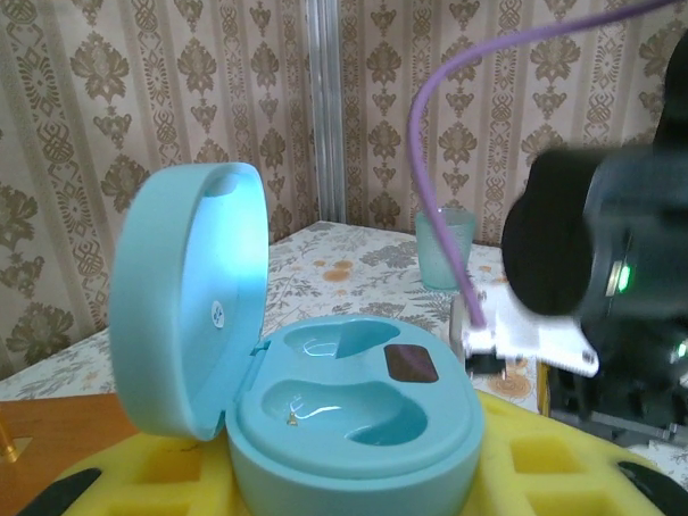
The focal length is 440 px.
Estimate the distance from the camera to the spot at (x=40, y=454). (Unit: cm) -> 33.7 centimetres
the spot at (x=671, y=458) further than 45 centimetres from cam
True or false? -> false
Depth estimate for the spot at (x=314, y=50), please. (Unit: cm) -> 81.2 centimetres
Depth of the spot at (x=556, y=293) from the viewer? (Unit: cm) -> 16.8 centimetres
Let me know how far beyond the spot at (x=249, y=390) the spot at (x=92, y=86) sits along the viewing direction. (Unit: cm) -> 42.9 centimetres
